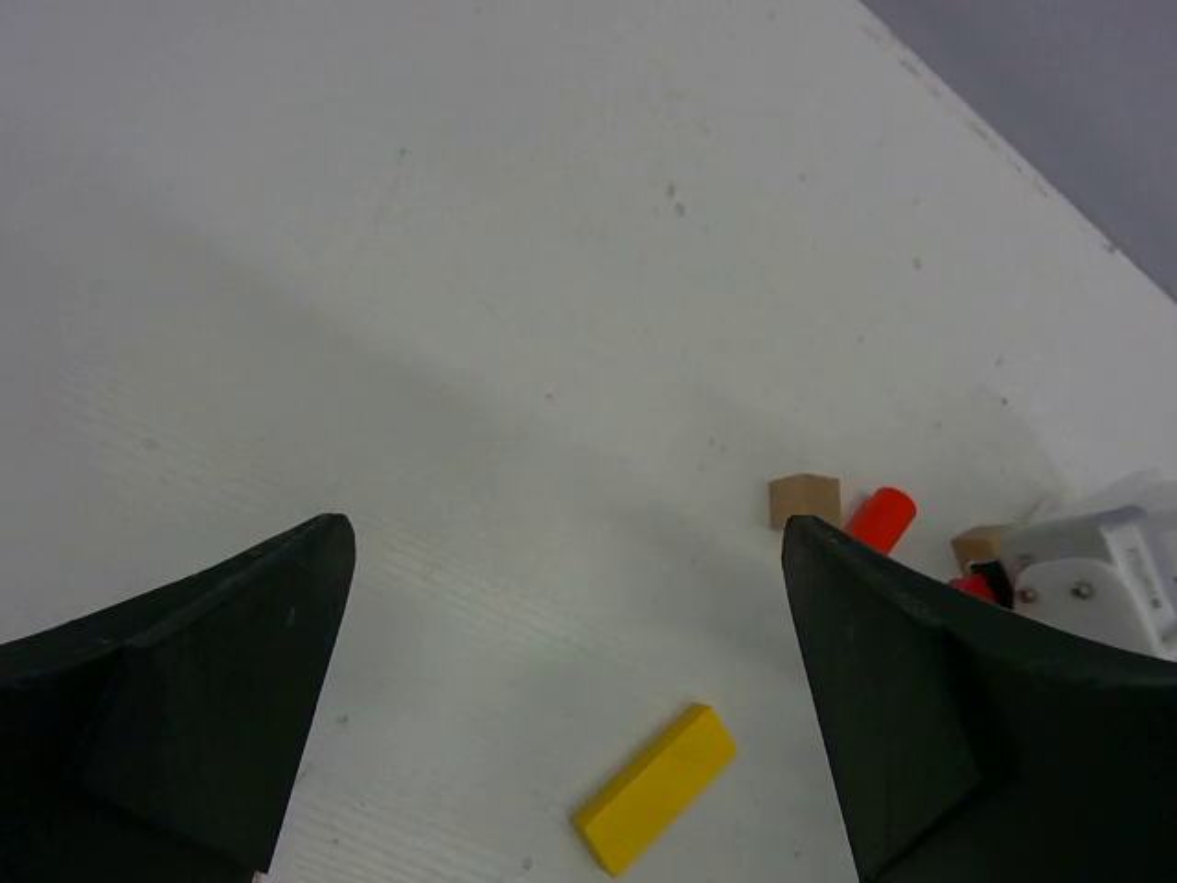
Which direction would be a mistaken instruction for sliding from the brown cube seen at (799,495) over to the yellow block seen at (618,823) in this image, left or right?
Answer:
right
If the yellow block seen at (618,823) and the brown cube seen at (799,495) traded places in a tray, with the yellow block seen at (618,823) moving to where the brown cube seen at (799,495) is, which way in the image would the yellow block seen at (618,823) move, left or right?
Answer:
right
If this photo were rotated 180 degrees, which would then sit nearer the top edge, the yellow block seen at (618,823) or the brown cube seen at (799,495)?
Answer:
the yellow block
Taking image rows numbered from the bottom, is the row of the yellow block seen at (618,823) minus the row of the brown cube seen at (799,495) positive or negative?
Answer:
negative
